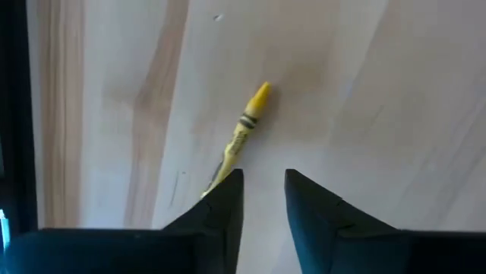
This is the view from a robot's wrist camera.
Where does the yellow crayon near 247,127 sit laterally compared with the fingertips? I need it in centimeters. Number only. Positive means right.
-0.9

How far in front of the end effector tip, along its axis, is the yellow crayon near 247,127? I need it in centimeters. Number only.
2.8

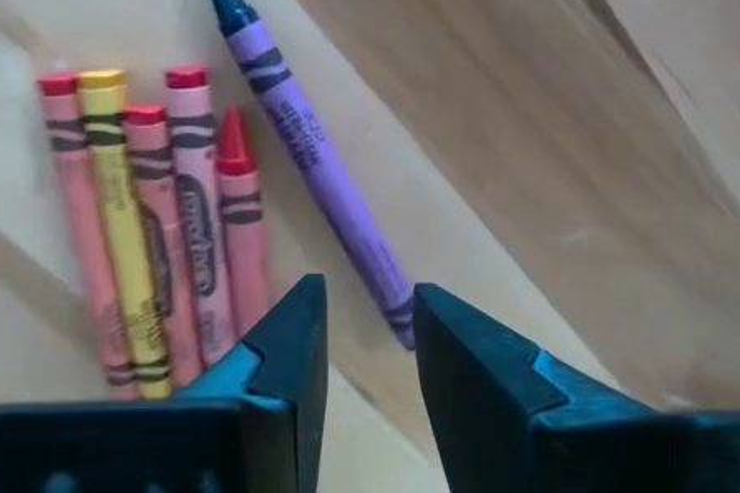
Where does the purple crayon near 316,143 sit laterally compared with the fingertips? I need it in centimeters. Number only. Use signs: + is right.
-1.4

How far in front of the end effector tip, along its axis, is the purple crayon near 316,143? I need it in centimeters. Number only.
1.2

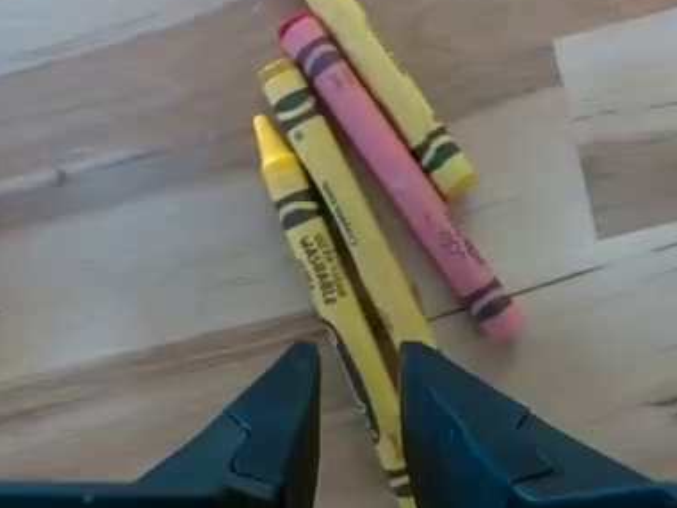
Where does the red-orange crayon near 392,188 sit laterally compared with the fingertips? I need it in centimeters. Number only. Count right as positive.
0.6

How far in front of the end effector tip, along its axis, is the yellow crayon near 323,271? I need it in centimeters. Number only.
1.5

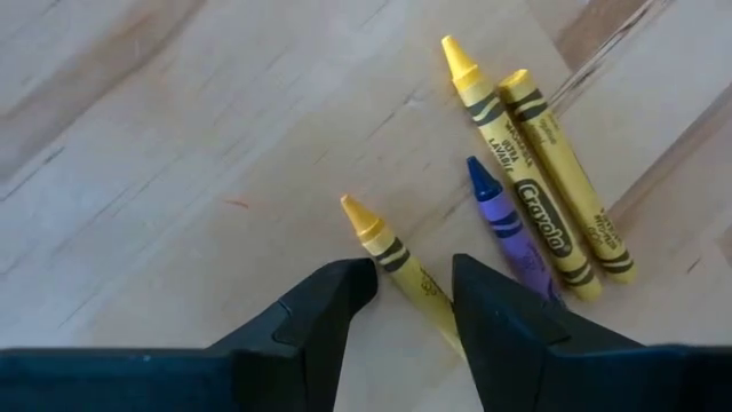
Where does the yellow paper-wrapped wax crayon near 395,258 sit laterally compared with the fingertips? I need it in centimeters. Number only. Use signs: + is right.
-0.3

